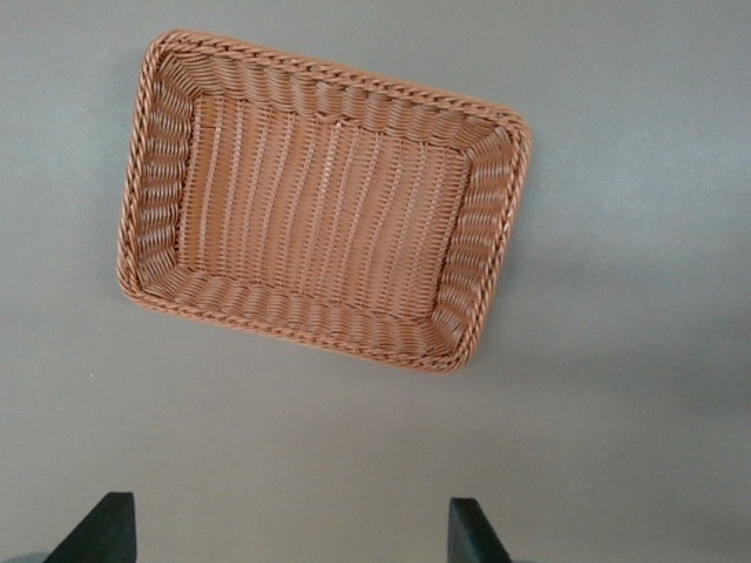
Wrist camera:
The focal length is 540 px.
Judging by the image, how wide do you think the brown basket is?
Options: 0.177 m | 0.092 m | 0.341 m
0.341 m
Looking at this photo, what's the depth of the brown basket?
Options: 0.533 m | 0.801 m | 1.203 m | 1.809 m
0.533 m
